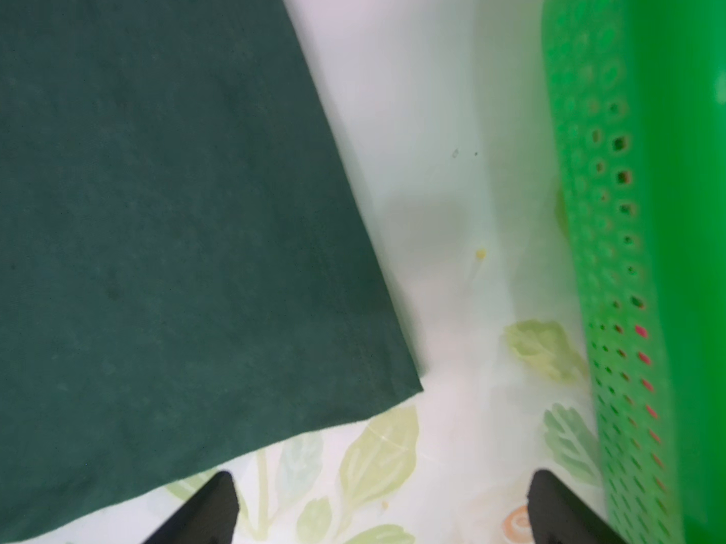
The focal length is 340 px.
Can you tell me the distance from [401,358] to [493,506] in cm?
8.3

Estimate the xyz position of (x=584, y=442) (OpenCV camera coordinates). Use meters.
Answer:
(0.102, 0.073, 0.146)

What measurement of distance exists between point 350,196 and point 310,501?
13.1cm

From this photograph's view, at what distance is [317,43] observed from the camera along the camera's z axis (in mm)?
129

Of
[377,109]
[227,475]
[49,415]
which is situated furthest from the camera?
[49,415]

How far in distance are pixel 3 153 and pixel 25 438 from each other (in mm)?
112

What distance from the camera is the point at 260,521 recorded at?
16.0 cm

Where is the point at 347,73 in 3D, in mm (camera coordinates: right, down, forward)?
(-5, -68, 130)

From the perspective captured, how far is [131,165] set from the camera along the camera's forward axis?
136 millimetres

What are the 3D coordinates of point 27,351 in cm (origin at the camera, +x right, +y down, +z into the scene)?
(-13.9, 3.1, 14.9)

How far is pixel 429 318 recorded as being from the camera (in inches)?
5.59

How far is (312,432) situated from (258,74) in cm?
13.7

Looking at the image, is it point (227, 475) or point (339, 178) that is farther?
point (339, 178)

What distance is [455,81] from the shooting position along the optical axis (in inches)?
5.06

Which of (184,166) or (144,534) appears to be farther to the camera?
(144,534)

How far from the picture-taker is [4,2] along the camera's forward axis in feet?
0.426

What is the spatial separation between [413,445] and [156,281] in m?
0.128

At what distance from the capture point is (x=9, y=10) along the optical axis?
13.0cm

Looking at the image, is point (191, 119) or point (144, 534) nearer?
point (191, 119)

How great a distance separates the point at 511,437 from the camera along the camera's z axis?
0.485 ft

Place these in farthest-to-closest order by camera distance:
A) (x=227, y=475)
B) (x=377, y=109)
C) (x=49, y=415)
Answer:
(x=49, y=415)
(x=377, y=109)
(x=227, y=475)

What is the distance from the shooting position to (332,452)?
153 millimetres

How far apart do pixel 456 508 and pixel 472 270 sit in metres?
0.106
